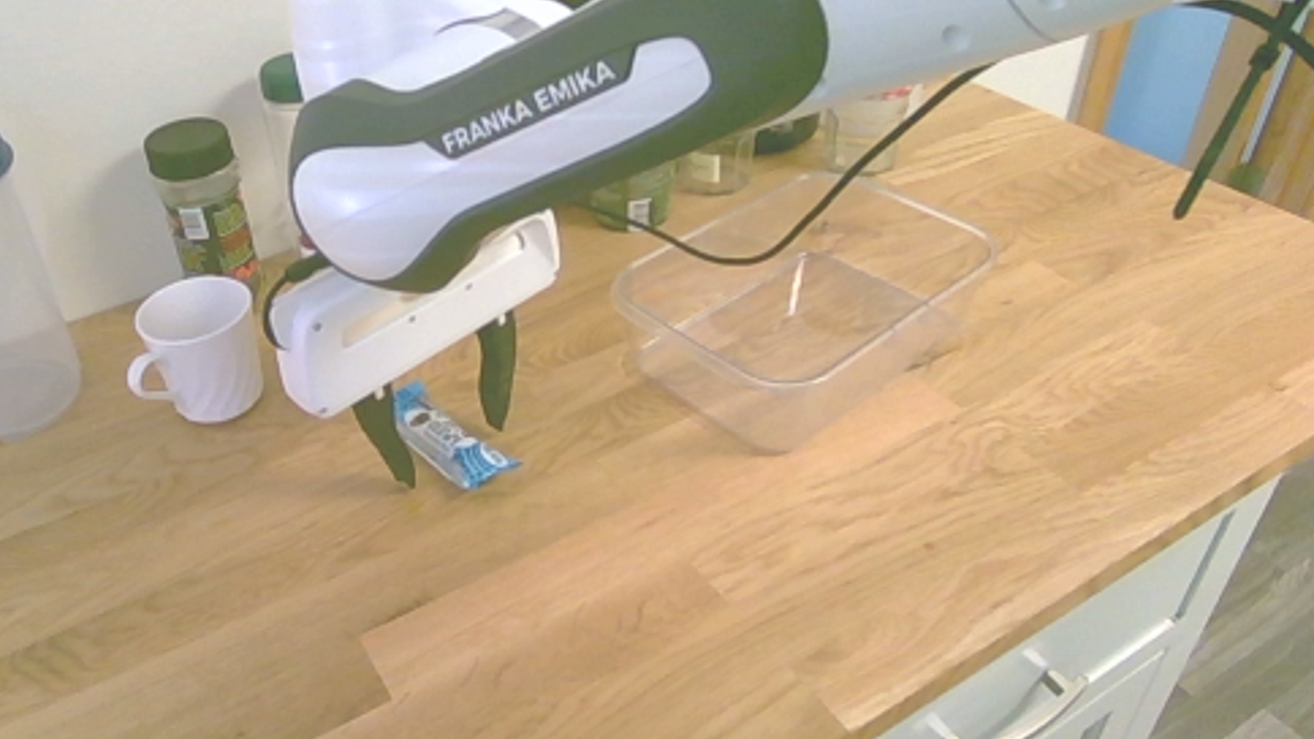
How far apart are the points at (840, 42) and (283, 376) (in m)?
0.388
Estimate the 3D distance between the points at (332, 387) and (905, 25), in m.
0.384
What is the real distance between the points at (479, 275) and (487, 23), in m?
0.197
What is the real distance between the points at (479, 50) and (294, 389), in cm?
24.0
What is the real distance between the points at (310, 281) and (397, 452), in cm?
14.4
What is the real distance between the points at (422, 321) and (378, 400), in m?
0.057
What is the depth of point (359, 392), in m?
0.634
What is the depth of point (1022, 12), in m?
0.328
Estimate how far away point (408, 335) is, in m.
0.641
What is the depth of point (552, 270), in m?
0.703
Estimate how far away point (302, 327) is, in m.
0.588
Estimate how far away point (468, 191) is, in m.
0.419
